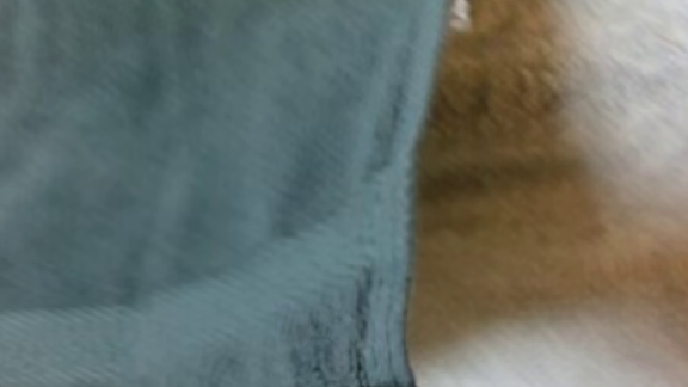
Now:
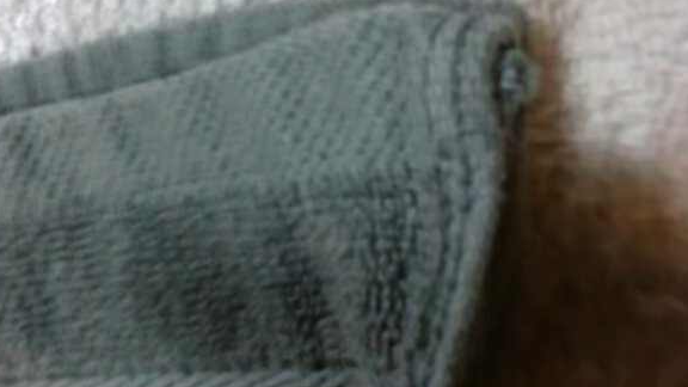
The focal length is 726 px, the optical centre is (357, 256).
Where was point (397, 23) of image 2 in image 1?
out of view
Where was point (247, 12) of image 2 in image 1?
out of view
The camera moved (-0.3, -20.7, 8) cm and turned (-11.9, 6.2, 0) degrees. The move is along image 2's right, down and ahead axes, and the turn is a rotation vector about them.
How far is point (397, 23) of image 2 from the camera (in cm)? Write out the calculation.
In image 1: out of view, so can't triangulate
Estimated depth ≈ 10.4 cm
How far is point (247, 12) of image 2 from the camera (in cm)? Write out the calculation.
In image 1: out of view, so can't triangulate
Estimated depth ≈ 11.8 cm
